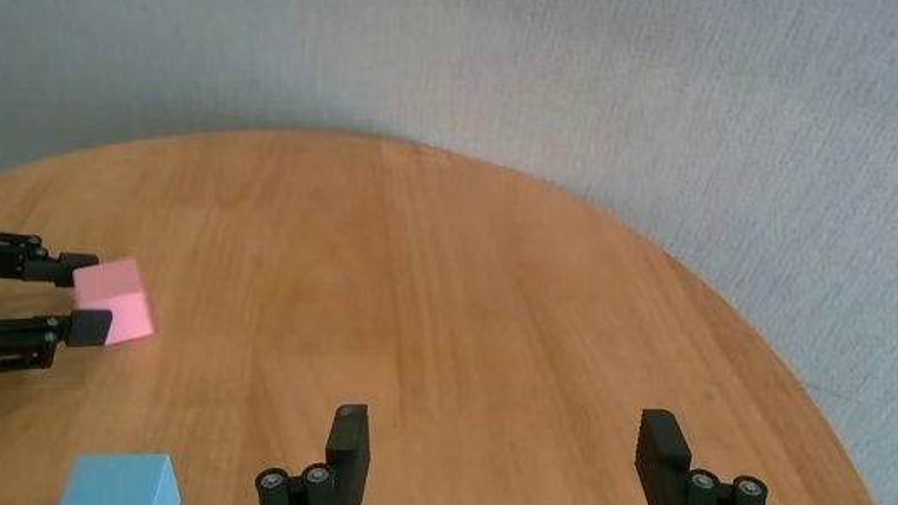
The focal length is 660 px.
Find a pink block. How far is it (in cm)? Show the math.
Position in the image: (109, 286)
Opposite edges: (102, 263), (120, 342)
Apparent size = √((120 − 102)² + (342 − 263)²) = 81 px
Physical size ≈ 4.3 cm
Depth = focal length × physical size / apparent size = 660 × 4.3 / 81 = 35.0 cm
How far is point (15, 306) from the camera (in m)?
0.357
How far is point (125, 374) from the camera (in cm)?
33.0
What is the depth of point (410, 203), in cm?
48.1
